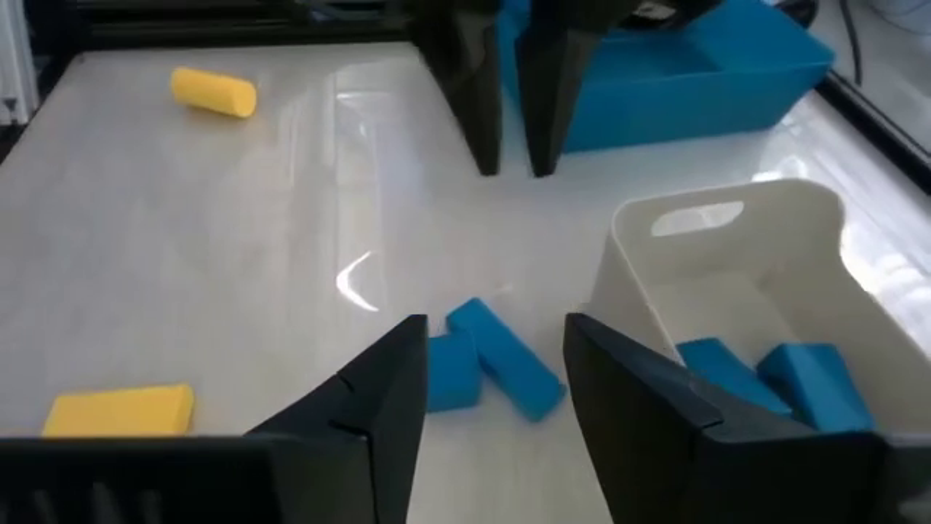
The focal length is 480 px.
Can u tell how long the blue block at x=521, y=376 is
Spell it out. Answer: seven centimetres
